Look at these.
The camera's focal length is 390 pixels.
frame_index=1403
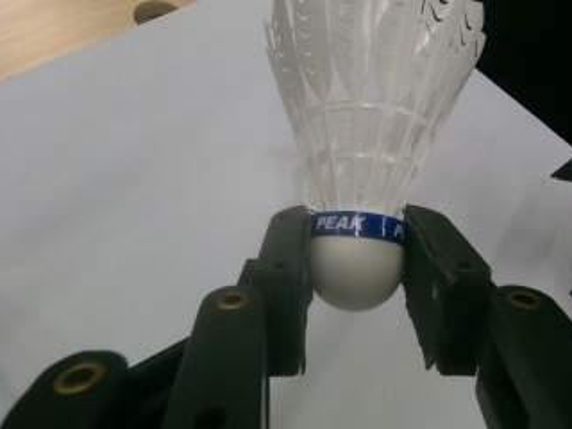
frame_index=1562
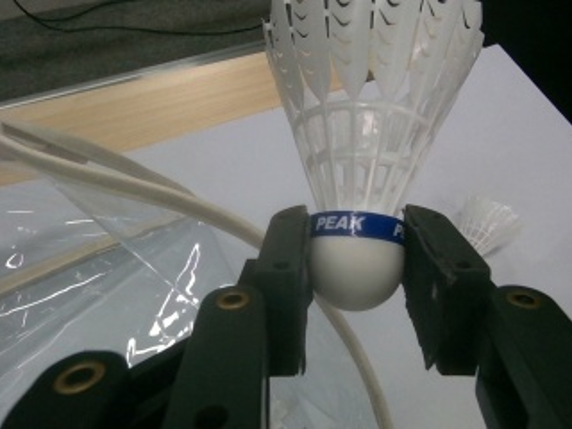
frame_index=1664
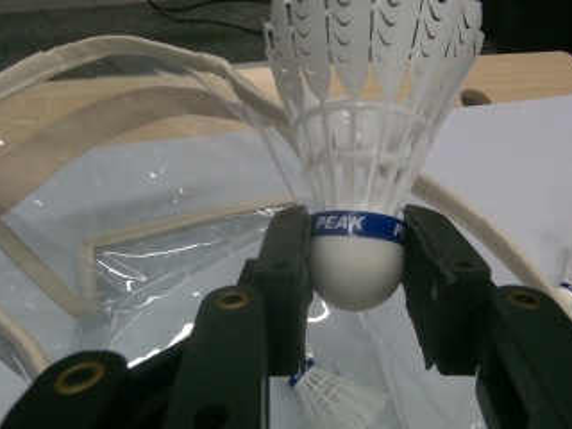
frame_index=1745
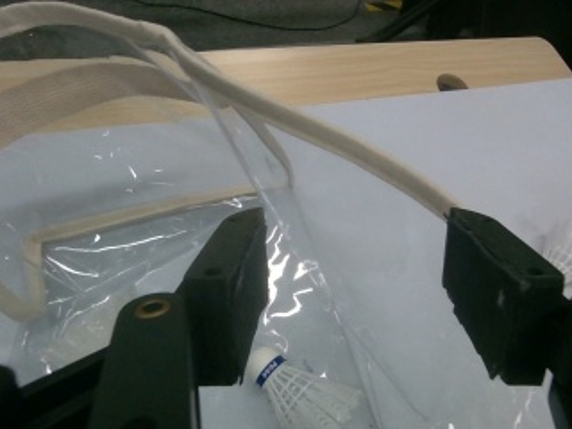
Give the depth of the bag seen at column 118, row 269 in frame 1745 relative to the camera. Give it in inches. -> ~11.6 in.
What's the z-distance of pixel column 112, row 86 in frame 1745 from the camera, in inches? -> ~9.3 in.
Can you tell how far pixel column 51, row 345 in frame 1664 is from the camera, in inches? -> ~11.2 in.
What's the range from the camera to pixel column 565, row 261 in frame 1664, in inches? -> ~15.3 in.
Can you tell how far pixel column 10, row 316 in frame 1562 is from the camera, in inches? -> ~11.9 in.
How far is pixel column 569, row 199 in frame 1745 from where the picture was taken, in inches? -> ~16.8 in.
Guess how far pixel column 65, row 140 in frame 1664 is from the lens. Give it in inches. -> ~9.6 in.
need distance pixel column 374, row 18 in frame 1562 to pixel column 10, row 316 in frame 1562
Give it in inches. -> ~13.3 in.
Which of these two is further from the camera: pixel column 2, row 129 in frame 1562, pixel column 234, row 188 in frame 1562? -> Pixel column 234, row 188 in frame 1562.
